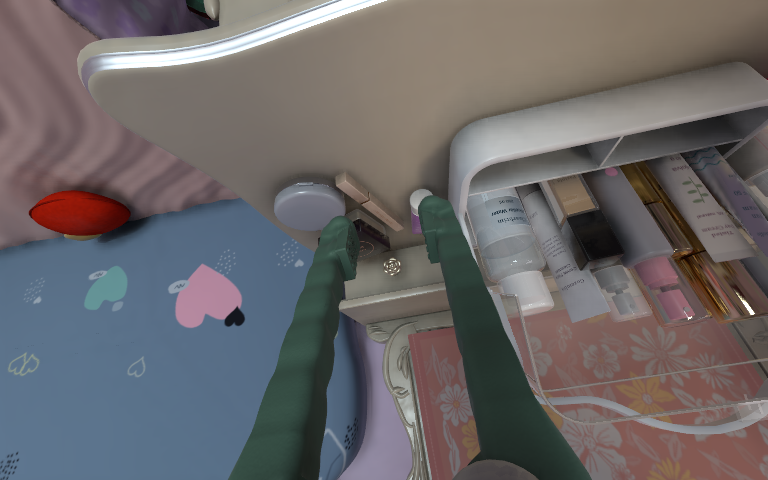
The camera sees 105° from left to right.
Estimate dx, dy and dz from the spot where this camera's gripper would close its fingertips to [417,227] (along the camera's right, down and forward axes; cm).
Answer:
(4.2, -0.9, 22.1)

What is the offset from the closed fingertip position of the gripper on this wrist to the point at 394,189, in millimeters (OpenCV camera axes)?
(10, -51, 169)

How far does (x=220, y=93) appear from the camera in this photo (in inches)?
8.43

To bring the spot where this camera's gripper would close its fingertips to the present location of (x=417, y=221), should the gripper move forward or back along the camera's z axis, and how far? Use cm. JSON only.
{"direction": "forward", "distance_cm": 19.5}

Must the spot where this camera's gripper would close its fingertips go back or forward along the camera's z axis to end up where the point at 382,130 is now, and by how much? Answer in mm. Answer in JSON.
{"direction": "forward", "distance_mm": 90}

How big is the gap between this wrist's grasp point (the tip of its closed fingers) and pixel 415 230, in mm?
245

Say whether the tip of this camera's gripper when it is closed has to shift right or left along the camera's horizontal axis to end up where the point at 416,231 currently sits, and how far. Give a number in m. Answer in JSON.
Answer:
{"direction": "right", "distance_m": 0.044}

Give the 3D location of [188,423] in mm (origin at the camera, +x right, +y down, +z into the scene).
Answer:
(-381, 358, 576)

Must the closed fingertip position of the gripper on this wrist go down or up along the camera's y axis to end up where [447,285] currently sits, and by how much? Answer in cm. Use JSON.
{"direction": "down", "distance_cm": 2.3}

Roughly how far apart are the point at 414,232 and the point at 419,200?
95mm

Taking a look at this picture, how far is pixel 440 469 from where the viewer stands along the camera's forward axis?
0.43m

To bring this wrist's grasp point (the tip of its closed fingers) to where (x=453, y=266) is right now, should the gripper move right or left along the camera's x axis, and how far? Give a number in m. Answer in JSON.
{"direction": "right", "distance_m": 0.022}

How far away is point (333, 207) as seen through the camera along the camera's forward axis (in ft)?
1.04

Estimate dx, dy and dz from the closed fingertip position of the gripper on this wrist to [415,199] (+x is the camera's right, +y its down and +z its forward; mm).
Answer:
(34, -39, 167)

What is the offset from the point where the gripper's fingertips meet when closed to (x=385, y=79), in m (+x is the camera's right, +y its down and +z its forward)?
(-0.001, -0.113, 0.048)

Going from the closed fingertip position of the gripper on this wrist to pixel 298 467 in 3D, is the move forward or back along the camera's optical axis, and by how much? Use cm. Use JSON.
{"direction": "back", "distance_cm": 11.5}

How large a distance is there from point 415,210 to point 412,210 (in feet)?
0.03

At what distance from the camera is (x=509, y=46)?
0.21 meters

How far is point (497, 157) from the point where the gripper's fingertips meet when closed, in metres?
0.13
